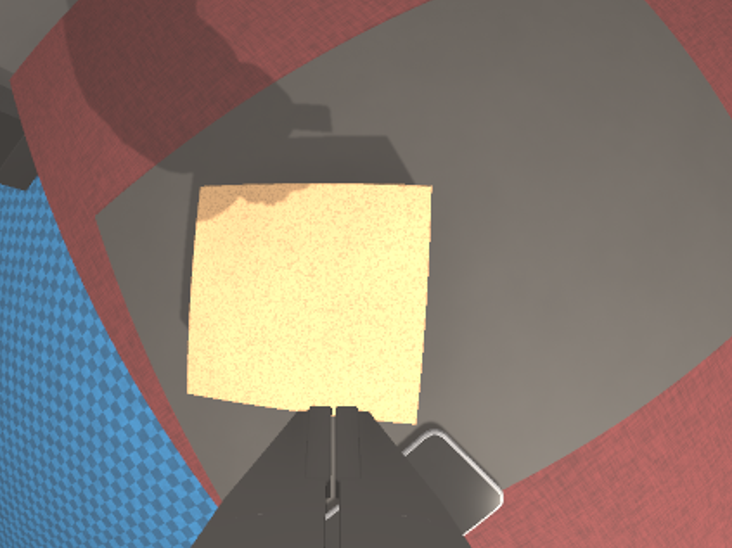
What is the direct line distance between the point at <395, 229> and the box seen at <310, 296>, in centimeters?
5.3cm
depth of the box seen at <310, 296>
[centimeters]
20.5cm
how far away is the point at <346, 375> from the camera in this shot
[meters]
0.200m
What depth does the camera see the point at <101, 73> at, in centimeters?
30.8cm
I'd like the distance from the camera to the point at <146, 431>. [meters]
1.257m
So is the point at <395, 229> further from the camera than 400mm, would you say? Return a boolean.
false
